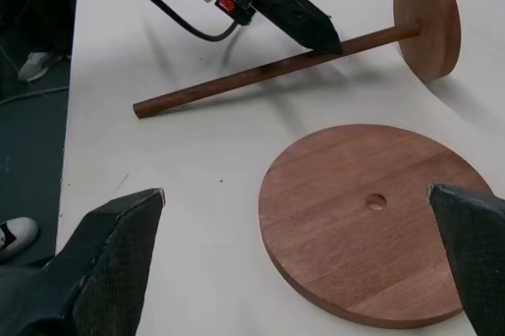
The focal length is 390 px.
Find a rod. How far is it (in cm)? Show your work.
Location: (145, 109)
Opposite edges: (134, 112), (418, 26)
Size in the image = √((418 − 134)² + (112 − 26)²) = 297 px
Actual size ≈ 24.0 cm
Depth = focal length × actual size / size in the image = 390 × 24.0 / 297 = 31.5 cm
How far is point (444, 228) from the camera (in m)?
0.095
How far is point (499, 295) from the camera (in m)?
0.073
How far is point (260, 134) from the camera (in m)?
0.294
